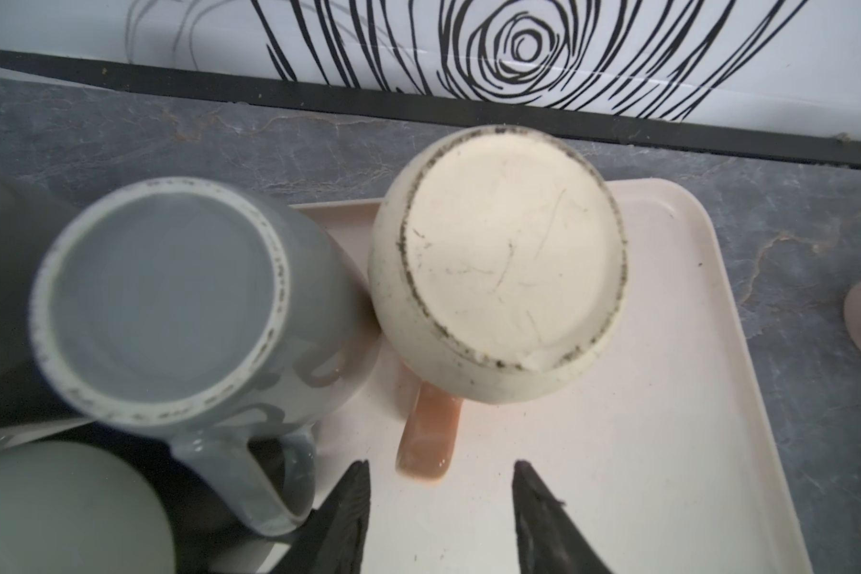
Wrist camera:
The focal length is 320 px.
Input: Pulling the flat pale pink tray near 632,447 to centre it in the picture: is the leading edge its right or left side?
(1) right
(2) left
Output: (2)
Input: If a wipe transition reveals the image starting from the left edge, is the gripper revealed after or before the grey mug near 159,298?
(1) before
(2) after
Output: (2)
